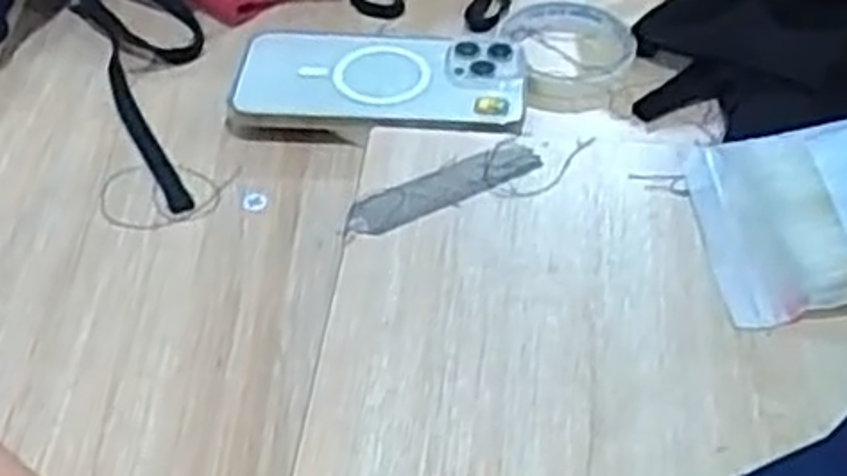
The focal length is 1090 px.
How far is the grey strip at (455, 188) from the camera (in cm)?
52.4
